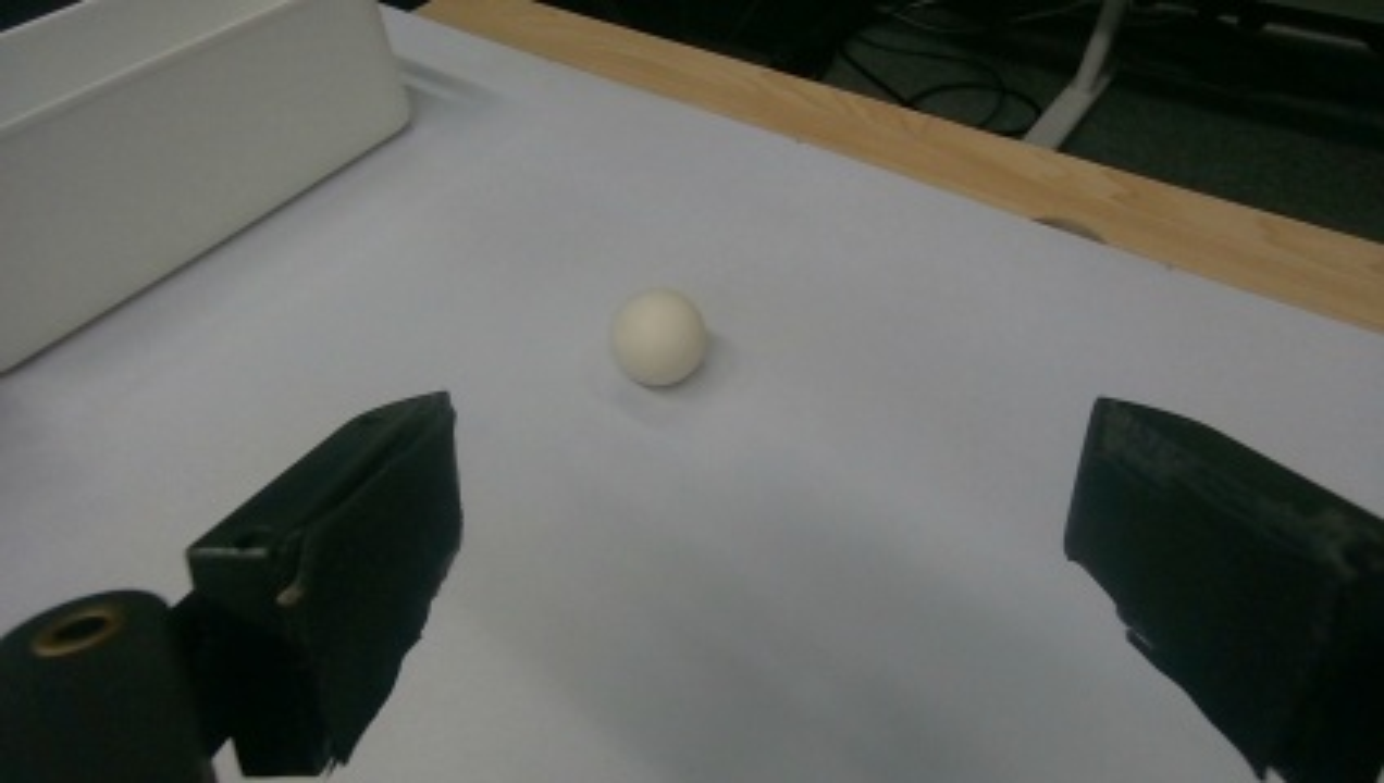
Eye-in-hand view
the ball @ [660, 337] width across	4.0 cm
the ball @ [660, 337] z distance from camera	28.2 cm
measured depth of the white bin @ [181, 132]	33.5 cm
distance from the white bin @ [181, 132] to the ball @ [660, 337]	25.8 cm
